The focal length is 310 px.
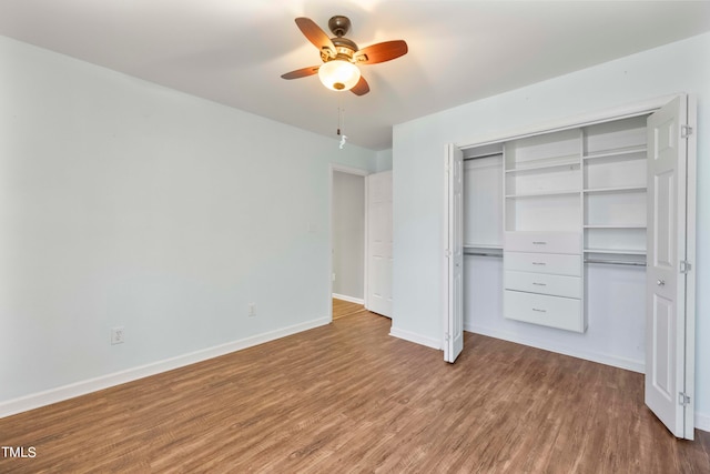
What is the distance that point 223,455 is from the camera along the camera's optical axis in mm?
1771

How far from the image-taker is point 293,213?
3.84 metres

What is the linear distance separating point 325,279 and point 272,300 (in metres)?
0.82

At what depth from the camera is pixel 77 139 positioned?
2.39 metres

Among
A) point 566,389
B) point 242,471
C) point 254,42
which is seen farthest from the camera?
point 566,389

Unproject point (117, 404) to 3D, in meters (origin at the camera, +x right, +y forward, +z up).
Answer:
(-1.73, 2.27, -1.22)

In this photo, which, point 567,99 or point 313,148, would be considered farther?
point 313,148

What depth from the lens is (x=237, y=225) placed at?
333cm

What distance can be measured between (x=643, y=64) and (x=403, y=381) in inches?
118

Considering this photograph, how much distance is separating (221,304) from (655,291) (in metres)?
3.61

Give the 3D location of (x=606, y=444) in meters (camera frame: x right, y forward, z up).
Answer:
(1.50, 1.87, -1.24)

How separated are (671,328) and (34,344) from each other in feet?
14.0

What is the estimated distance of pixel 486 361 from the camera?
120 inches

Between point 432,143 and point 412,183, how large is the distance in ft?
1.58

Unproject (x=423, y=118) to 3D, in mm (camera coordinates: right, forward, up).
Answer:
(760, 3486, 1322)

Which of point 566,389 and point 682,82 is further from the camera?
point 566,389

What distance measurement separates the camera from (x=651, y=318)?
220 centimetres

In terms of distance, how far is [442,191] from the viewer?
10.9 ft

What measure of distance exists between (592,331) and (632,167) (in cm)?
159

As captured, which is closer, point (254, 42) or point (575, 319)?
point (254, 42)

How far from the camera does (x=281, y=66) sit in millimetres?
2404

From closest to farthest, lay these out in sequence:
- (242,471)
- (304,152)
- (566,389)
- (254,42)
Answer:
(242,471), (254,42), (566,389), (304,152)

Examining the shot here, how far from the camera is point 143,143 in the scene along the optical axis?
2.70 metres
